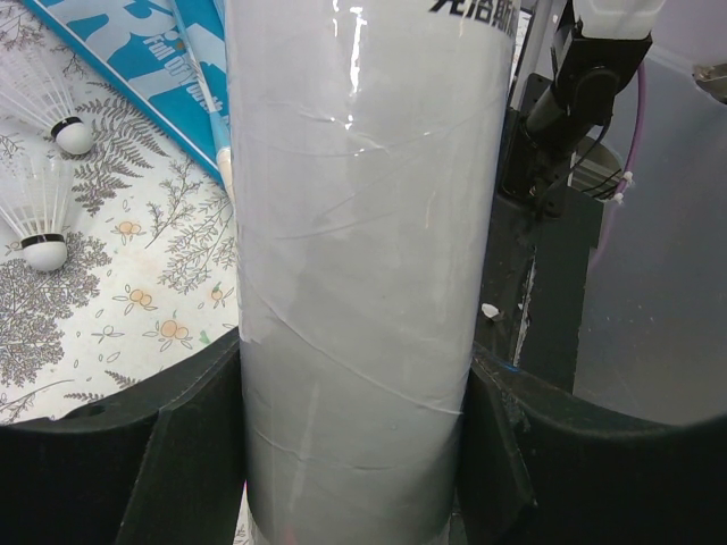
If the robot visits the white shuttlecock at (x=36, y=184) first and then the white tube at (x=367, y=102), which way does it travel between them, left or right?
right
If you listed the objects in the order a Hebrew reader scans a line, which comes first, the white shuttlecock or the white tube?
the white tube
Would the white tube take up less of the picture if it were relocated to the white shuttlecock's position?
yes
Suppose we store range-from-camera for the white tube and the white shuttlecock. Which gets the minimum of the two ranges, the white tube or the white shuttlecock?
the white tube
